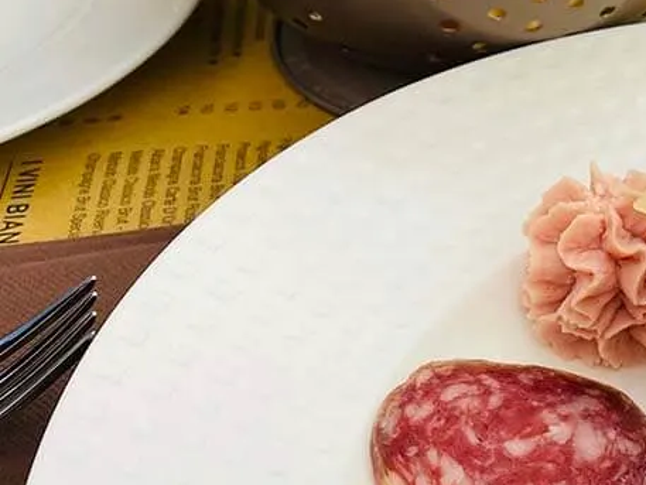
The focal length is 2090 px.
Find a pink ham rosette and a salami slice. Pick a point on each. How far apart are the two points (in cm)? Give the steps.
Pink ham rosette: pixel (595, 272), depth ~ 47.8 cm
Salami slice: pixel (520, 461), depth ~ 45.1 cm
Gap across the image ~ 4.2 cm
Depth gap = 47.8 - 45.1 = 2.7 cm
Distance = sqrt(gap across the image**2 + depth gap**2) = sqrt(4.2**2 + 2.7**2) = 5.0 cm
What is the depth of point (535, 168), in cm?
52.9
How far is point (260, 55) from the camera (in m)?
0.61
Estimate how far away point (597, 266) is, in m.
0.48
